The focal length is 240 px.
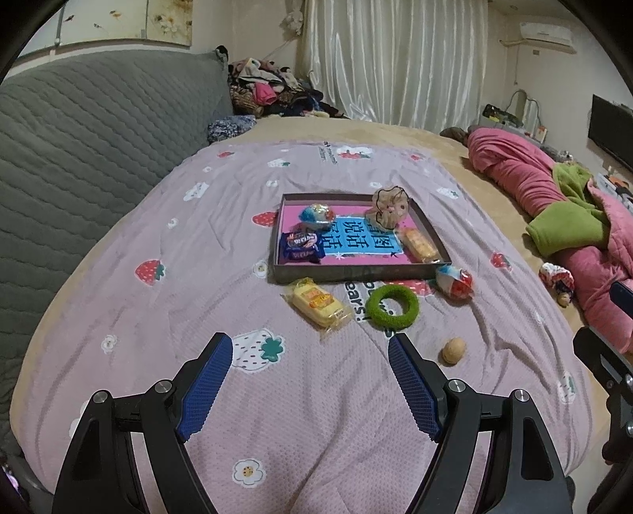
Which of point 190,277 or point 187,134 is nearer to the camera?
point 190,277

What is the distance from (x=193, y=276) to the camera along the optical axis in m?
0.37

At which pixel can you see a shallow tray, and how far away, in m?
[356,273], 0.382 m

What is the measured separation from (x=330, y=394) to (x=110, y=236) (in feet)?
1.97

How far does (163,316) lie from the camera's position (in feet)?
1.02

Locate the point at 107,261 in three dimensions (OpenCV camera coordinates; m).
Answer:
(-0.426, -0.020, 0.374)

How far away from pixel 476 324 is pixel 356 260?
0.760 feet

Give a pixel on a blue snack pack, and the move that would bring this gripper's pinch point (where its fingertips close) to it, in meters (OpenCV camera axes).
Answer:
(301, 246), offset (-0.019, -0.075, 0.274)

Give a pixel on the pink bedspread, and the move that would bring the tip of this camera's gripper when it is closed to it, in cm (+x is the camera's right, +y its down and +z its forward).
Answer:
(222, 222), offset (-19.2, -13.8, 35.5)

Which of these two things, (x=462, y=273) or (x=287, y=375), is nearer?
(x=287, y=375)

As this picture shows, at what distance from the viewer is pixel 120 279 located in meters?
0.35

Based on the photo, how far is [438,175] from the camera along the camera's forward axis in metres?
0.72

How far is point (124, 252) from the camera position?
1.303 feet

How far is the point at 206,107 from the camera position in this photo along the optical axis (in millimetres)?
1028

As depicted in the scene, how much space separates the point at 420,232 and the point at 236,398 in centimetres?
45.6

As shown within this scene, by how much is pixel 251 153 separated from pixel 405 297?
0.73 meters

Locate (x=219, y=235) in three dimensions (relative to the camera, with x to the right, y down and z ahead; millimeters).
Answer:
(-184, -71, 455)

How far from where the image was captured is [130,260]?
382mm

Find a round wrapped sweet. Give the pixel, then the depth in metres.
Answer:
(317,216), 0.447 metres

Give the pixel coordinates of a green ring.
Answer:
(392,307)

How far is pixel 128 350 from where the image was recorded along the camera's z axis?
0.26 m

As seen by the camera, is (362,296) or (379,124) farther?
(379,124)

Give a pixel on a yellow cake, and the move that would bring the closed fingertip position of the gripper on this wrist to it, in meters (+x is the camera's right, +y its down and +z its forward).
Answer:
[419,245], offset (0.193, -0.080, 0.278)
